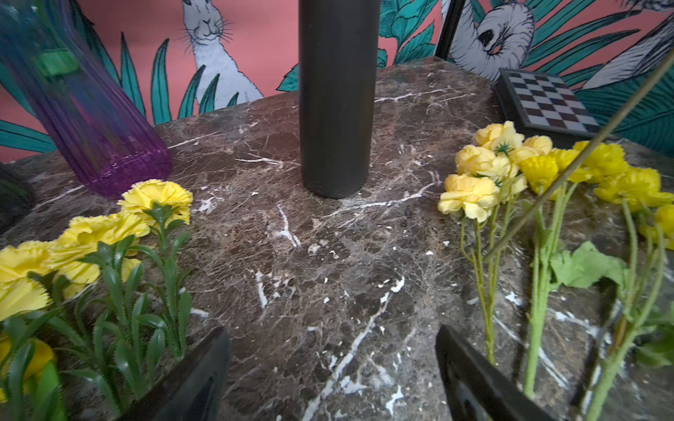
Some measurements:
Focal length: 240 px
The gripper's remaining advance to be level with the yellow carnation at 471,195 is 0.188 meters.
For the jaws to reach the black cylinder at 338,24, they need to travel 0.006 meters to the right, 0.125 meters up and 0.176 meters forward.
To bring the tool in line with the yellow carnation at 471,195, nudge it right.
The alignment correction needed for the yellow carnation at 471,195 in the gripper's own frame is 0.164 meters to the right and 0.028 meters down.
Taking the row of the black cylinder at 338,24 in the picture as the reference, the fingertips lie below it.
